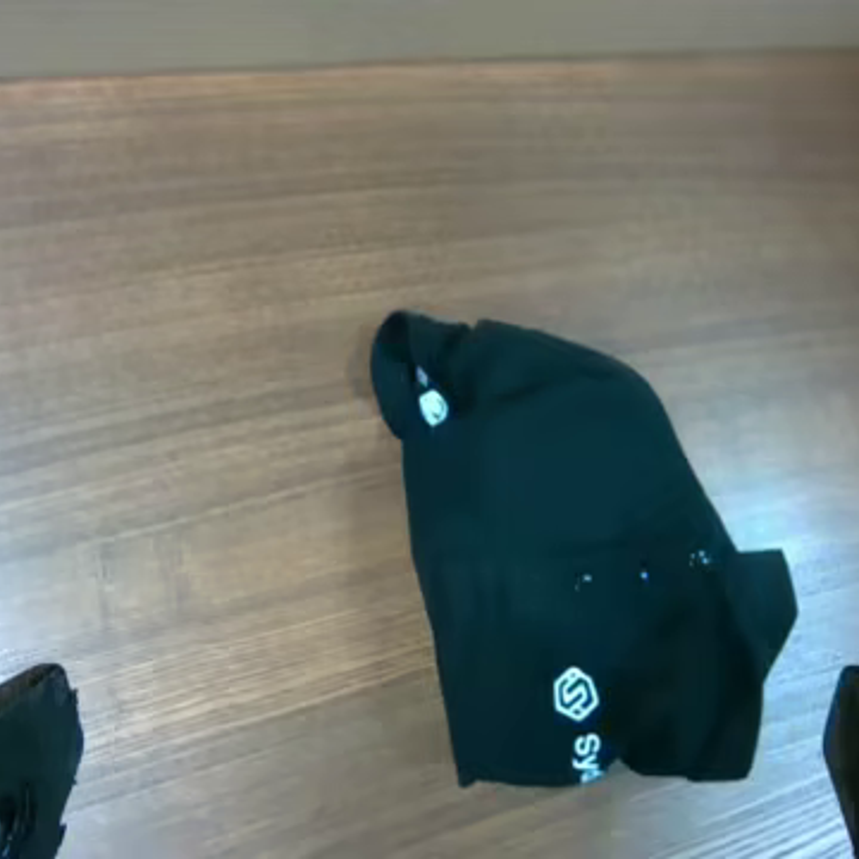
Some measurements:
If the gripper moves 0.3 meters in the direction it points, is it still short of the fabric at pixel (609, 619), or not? No
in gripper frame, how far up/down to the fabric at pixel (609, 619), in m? Down by 0.175 meters
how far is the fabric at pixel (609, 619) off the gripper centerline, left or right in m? Right by 0.073 meters
